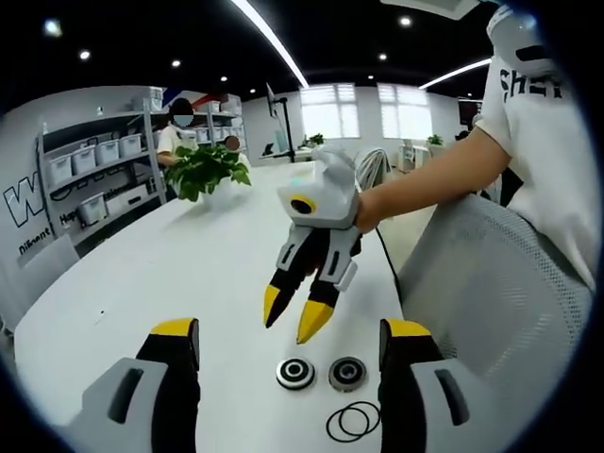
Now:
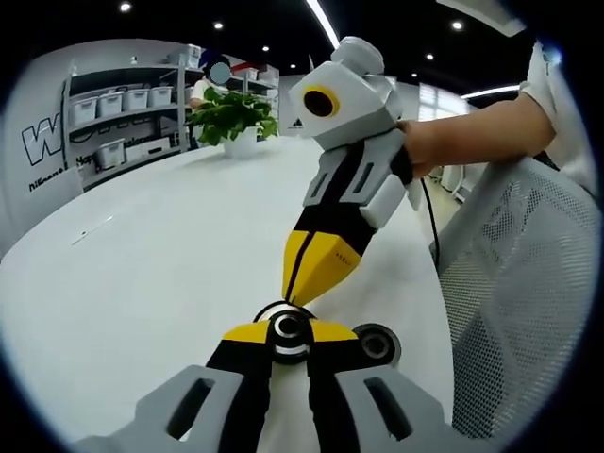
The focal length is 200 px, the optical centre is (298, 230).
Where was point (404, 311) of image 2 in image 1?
[371, 341]
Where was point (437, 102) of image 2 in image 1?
[397, 98]
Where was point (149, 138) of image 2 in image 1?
[126, 187]
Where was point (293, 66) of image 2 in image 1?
[252, 91]
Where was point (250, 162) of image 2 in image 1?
[231, 214]
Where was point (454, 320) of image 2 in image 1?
hidden
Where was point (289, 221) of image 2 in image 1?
hidden
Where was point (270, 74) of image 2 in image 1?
[232, 103]
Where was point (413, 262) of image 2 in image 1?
[379, 298]
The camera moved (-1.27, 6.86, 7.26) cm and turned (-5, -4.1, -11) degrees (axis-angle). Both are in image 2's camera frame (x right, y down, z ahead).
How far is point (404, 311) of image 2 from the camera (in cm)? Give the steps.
Same point in image 1: (371, 341)
Lens distortion: too large to triangulate
Depth by eye ≈ 15.4 cm
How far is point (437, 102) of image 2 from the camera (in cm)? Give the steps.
Same point in image 1: (397, 98)
Lens distortion: too large to triangulate
Depth by eye ≈ 364.5 cm
